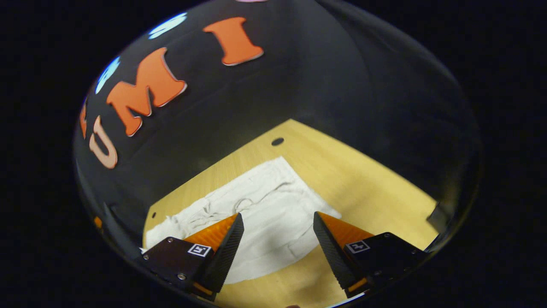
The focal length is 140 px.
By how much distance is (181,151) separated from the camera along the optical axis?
1.740 feet

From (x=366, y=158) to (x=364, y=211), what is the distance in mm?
170

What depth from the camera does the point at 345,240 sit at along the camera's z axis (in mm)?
75

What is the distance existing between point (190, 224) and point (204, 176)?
0.302 metres

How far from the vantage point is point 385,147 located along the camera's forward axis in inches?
22.01

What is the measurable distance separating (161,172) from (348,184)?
2.577 ft

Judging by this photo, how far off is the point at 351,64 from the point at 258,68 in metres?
0.402

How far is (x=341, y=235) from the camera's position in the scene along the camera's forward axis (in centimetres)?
8.3

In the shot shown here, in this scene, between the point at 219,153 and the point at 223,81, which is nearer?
the point at 223,81

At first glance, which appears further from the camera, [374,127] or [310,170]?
[374,127]

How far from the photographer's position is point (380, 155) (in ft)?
1.980

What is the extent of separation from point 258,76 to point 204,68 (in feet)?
0.791

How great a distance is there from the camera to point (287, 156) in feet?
1.483

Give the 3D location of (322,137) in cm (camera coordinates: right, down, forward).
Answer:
(17.2, -8.0, 46.9)

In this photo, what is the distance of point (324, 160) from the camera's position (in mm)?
364

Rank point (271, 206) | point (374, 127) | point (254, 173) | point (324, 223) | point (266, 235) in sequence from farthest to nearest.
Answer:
point (374, 127), point (254, 173), point (271, 206), point (266, 235), point (324, 223)

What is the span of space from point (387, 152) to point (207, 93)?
3.080ft

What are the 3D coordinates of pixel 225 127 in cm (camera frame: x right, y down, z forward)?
(-21.7, -15.3, 57.3)

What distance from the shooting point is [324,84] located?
0.545 m

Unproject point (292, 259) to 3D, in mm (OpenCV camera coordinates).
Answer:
(30, 198, 171)

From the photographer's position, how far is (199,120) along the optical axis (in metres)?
0.504

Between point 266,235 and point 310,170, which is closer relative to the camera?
point 266,235

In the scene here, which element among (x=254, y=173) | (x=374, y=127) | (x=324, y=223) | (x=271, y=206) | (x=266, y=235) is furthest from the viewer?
(x=374, y=127)
